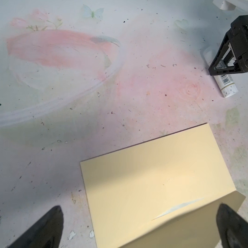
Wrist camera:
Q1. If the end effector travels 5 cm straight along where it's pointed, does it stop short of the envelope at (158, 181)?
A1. Yes

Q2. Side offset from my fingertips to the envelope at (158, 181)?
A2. Right: 0.03 m

